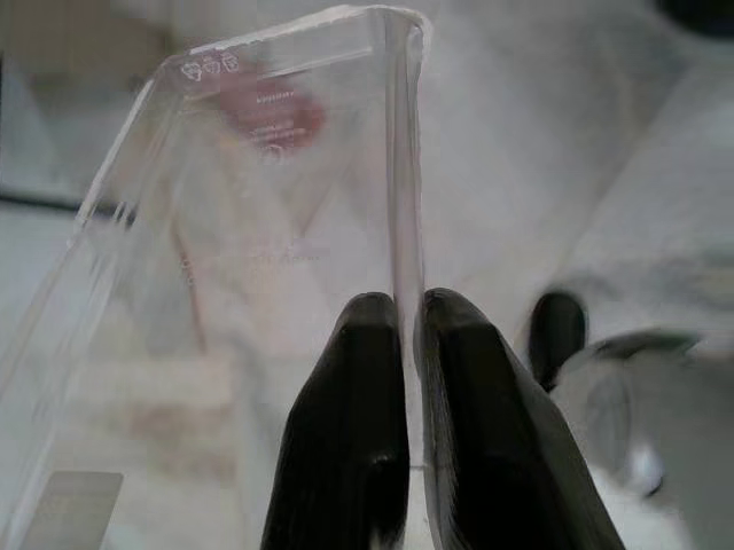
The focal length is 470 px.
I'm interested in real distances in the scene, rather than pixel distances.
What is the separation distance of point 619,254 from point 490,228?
16.3cm

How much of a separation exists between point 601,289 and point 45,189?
0.938m

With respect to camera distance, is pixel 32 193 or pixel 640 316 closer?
pixel 640 316

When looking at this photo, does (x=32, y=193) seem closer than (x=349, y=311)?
No

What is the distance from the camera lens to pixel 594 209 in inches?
23.26

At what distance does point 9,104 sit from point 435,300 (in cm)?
108.0

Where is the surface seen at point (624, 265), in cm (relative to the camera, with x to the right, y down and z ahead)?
(31.5, -0.7, 58.6)

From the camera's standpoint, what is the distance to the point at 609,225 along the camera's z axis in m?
0.588

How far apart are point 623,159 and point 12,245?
1003mm

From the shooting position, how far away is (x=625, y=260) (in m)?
0.586

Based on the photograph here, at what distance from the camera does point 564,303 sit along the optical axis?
59.8 cm

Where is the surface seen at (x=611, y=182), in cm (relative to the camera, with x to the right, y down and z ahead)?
(29.9, -11.1, 58.6)

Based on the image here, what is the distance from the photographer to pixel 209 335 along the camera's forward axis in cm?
61.2

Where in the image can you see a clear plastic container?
(240,228)

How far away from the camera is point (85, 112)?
32.73 inches

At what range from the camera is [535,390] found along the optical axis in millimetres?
67

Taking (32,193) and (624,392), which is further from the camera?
(32,193)

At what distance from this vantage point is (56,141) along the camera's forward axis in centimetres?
84.4
